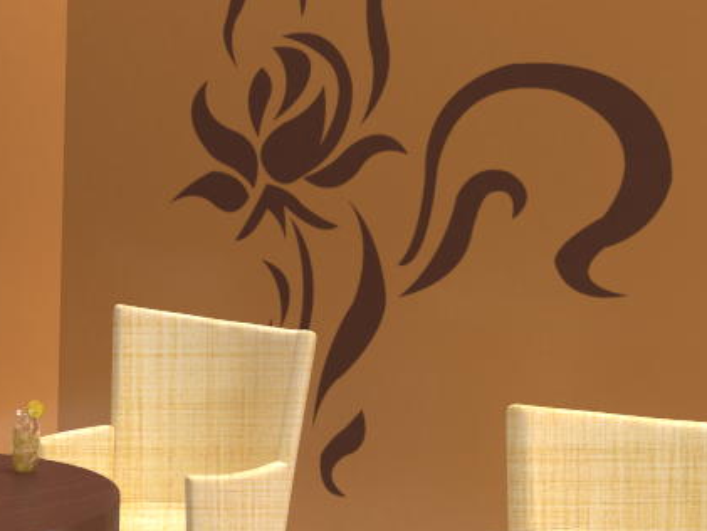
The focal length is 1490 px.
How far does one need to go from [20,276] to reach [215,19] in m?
1.57

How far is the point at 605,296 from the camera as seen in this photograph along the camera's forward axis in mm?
3835

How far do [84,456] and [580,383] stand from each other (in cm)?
138

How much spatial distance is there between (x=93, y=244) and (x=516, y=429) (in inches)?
120

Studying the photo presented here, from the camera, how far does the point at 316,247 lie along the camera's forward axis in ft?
15.2

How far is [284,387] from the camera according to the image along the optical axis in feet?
13.1

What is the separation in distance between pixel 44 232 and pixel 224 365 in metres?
1.85

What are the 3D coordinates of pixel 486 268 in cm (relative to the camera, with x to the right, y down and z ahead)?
(37, 1, 413)

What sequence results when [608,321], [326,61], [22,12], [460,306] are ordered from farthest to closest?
[22,12] → [326,61] → [460,306] → [608,321]

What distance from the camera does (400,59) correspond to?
14.3ft

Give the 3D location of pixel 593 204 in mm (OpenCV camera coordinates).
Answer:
(616, -157, 3856)

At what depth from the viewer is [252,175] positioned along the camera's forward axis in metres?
4.86

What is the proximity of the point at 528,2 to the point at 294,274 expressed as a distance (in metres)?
1.22

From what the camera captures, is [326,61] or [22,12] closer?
[326,61]

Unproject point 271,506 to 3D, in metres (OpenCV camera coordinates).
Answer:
(-0.21, 0.61, 3.77)

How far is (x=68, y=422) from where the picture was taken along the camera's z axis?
5.72 m

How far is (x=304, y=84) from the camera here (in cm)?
467

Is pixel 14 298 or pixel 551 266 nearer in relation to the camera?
pixel 551 266

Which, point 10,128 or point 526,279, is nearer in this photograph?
point 526,279

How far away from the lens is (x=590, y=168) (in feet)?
12.7

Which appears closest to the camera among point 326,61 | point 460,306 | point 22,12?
point 460,306

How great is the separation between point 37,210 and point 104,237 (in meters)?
0.49

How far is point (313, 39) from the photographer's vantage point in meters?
4.63
